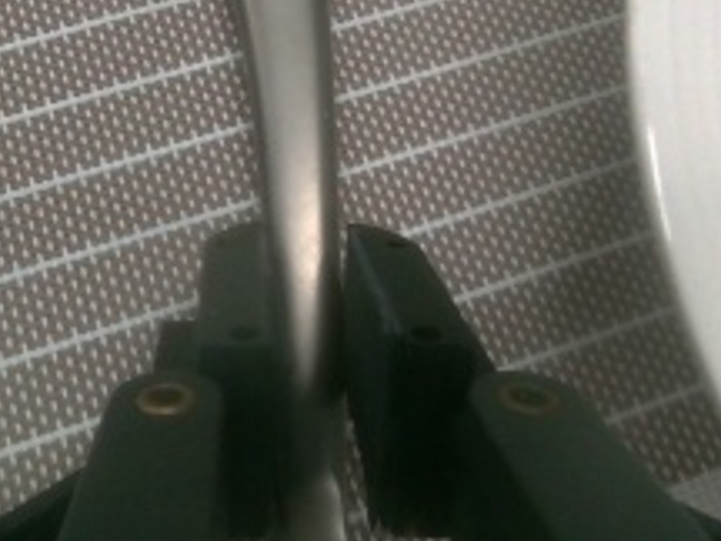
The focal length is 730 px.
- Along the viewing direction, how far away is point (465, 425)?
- Approx. 7.6 centimetres
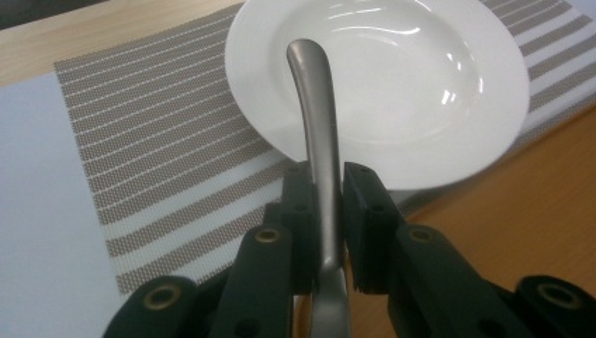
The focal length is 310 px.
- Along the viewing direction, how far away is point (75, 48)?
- Approx. 27.3 centimetres
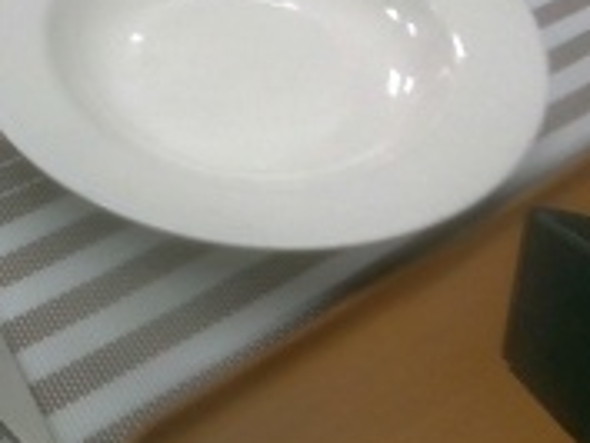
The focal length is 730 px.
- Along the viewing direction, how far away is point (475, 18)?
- Approx. 29.2 centimetres
